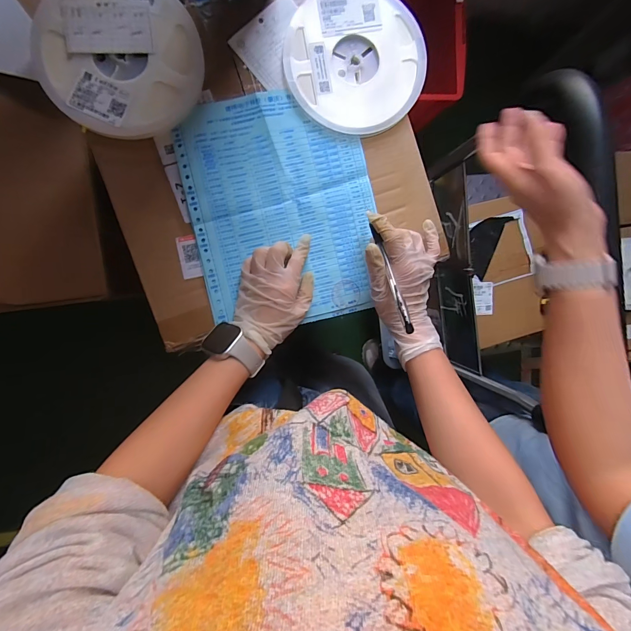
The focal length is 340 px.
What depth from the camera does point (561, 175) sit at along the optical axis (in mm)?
285

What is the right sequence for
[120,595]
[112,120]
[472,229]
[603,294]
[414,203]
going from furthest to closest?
[472,229] → [414,203] → [112,120] → [603,294] → [120,595]

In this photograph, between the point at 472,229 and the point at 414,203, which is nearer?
the point at 414,203

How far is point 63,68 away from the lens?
1.116 ft

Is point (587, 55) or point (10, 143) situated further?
point (587, 55)

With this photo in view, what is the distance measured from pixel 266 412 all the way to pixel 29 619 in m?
0.211

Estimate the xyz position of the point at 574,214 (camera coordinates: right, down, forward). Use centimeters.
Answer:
(21.3, -8.5, 28.2)

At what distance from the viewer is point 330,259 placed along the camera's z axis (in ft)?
1.375

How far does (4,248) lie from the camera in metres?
0.518

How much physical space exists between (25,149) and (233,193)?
40.7cm

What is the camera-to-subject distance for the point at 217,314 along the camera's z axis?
0.402 m

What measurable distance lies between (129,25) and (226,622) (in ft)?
1.709

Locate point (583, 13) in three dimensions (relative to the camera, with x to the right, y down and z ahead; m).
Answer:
(0.968, -1.098, 1.189)

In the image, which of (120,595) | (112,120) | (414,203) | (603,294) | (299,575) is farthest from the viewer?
(414,203)

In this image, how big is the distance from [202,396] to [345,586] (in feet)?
0.666

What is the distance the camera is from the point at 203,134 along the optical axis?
38.5 centimetres

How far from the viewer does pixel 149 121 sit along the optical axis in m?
0.368

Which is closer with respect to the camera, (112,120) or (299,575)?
(299,575)

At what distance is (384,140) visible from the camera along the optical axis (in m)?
0.430

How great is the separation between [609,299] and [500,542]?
0.219 meters

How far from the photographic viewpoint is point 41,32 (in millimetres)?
331

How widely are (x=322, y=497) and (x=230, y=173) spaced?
355mm

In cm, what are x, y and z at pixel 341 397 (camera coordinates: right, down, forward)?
(2.4, 7.6, 32.4)
